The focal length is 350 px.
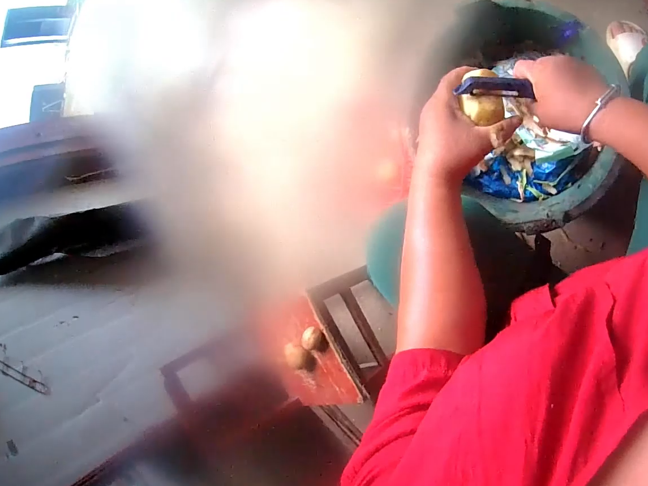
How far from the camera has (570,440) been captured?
4.83 inches

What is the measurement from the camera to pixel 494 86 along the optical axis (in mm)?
285

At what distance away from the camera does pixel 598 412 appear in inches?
4.82

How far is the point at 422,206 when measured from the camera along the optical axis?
12.69 inches

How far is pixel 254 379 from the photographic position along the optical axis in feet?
3.09

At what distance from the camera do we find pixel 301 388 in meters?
0.87

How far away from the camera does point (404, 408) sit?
9.60 inches

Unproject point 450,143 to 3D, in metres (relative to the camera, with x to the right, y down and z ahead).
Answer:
(0.115, -0.094, 0.301)

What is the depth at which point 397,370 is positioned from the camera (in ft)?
0.95

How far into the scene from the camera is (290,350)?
802mm
